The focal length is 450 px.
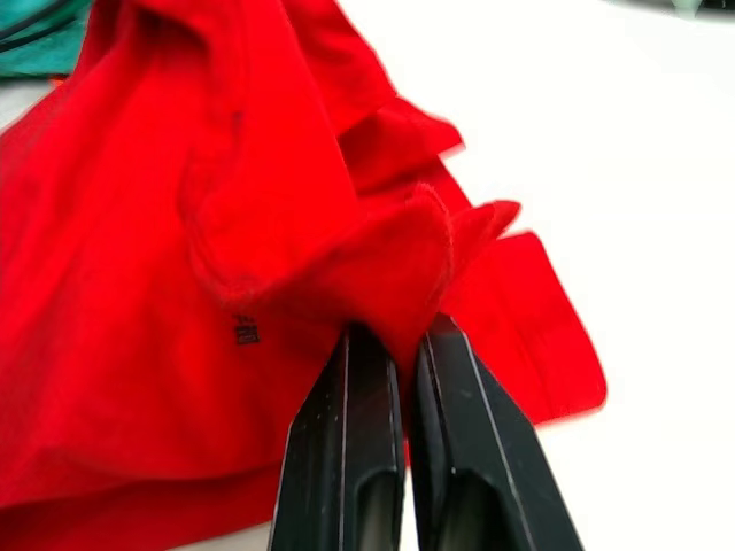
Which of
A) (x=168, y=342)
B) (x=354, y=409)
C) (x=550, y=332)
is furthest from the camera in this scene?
(x=550, y=332)

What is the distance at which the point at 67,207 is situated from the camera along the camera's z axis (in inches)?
6.10

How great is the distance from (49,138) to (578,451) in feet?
0.696

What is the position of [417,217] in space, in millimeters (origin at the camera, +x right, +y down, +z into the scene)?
(8, -8, 70)

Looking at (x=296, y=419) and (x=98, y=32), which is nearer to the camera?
(x=296, y=419)

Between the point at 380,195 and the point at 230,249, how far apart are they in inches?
4.31

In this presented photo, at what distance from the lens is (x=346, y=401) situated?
0.064 metres

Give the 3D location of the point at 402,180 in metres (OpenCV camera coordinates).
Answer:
(0.017, -0.044, 0.217)

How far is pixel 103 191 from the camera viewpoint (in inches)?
6.27

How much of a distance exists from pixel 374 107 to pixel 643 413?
163 mm

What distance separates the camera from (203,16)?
177 mm

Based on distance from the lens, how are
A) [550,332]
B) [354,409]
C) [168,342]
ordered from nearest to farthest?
[354,409]
[168,342]
[550,332]

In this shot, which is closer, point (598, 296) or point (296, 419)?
point (296, 419)

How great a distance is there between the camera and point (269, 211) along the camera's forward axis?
11.5cm

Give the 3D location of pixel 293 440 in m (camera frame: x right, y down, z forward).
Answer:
(-0.010, 0.023, 0.062)

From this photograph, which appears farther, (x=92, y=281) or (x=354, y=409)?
(x=92, y=281)

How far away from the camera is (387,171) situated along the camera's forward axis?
21.6 cm

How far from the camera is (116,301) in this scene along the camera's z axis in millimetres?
129

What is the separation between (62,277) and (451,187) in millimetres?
164

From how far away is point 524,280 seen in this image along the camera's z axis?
7.20 inches

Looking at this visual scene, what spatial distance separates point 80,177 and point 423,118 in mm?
160

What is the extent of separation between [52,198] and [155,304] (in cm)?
6.1

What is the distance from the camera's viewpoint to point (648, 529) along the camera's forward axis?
126mm
